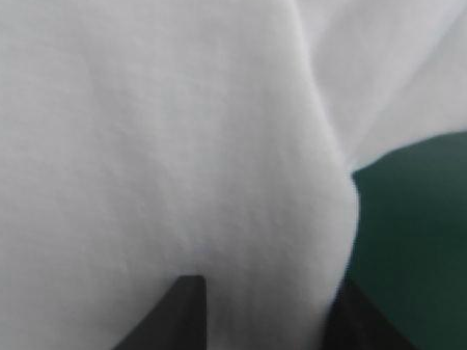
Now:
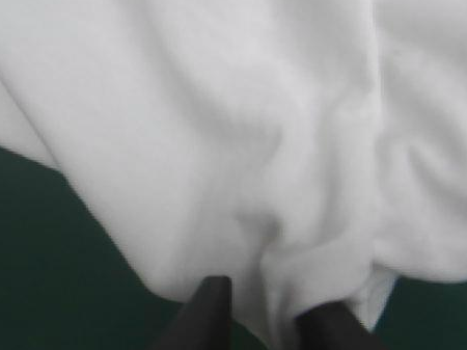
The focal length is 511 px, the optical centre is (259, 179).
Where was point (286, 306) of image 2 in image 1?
moved
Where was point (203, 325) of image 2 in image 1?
on the gripper
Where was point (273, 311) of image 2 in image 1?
moved
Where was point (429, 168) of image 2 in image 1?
out of view
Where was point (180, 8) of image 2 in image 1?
out of view
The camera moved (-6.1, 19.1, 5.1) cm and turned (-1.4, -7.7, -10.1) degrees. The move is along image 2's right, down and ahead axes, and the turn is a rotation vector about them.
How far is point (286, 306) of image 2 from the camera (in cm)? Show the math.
In image 1: it moved, so can't triangulate
Depth: about 11.5 cm
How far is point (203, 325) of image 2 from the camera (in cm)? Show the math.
In image 1: it moves with the camera, so can't triangulate
Depth: about 9.4 cm
